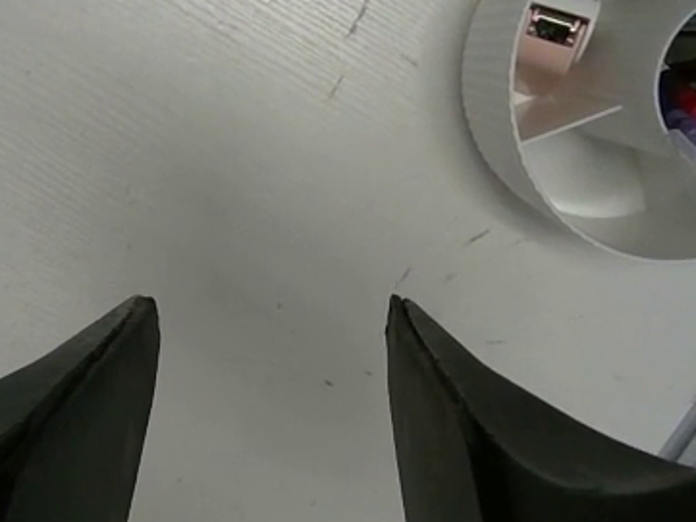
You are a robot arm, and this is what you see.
**Question:** Can you tell if the spot at pixel (463,384) is more than 5 centimeters away from the camera?
**Answer:** yep

**Question:** In the actual world, the spot at pixel (642,26) is how far from the spot at pixel (440,153)? Report lengths in centimetres. Tell me briefly.
**Answer:** Straight line: 12.4 centimeters.

**Question:** Estimate how far the spot at pixel (141,418) lies from the spot at pixel (47,503) in the physical scene. Report lengths in centimetres. Tell me briefly.
**Answer:** ~5.2 centimeters

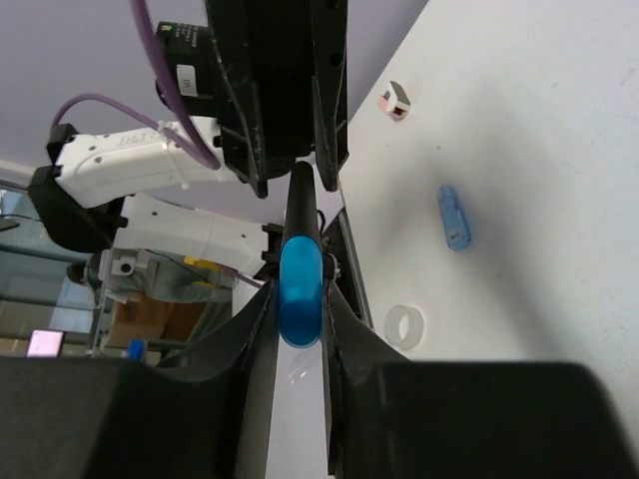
**Question:** Can you tell if the spot at pixel (508,203) is more than 87 centimeters away from the camera?
**Answer:** nope

**Question:** In the actual world, the spot at pixel (508,203) is how far from the spot at pixel (510,159)? Report lengths in centimetres. Tell me briefly.
**Answer:** Straight line: 4.8 centimeters.

**Question:** Estimate how far the spot at pixel (434,138) lies from the spot at pixel (83,201) in the physical scene. Report lengths in centimetres. Tell me briefly.
**Answer:** ~42.7 centimeters

